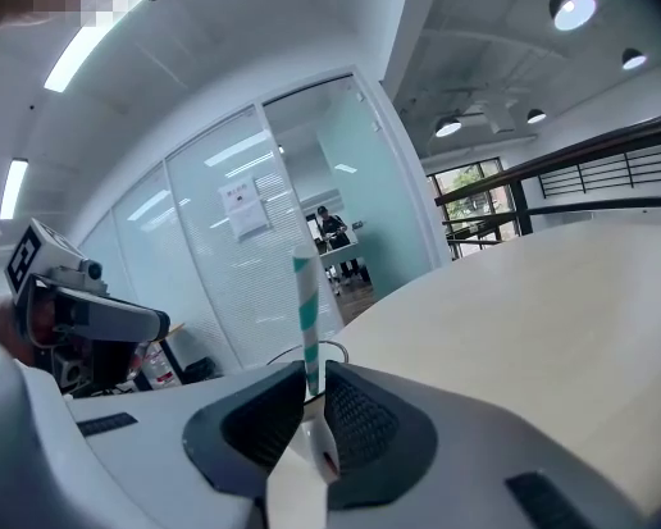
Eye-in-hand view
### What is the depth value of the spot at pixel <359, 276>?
About 3.74 metres.

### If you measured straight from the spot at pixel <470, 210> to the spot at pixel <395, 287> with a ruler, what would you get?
About 5.86 metres.

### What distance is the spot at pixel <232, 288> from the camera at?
About 1.61 metres.

